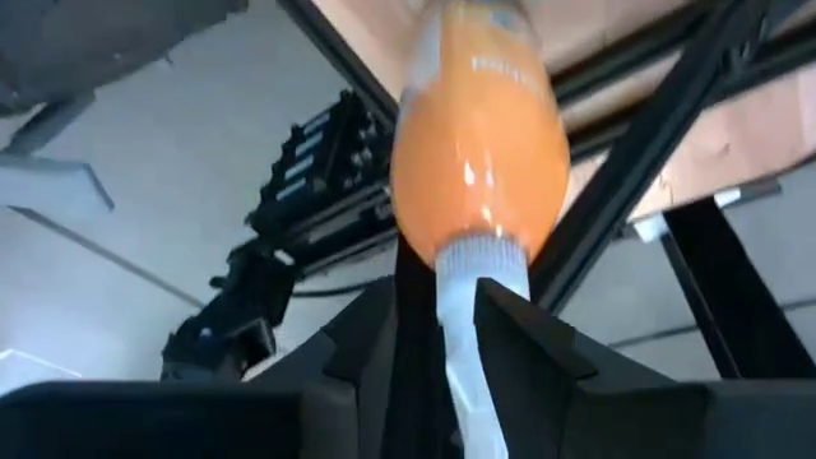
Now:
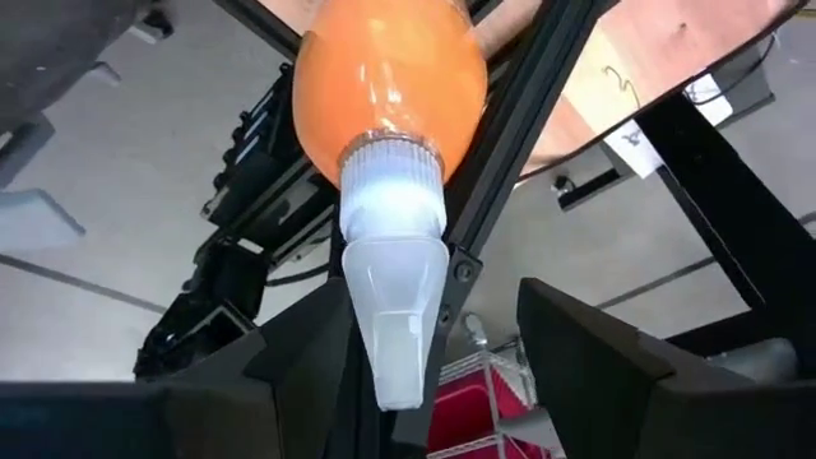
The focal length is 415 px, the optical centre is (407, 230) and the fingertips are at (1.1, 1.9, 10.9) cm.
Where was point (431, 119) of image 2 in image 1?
[520, 217]
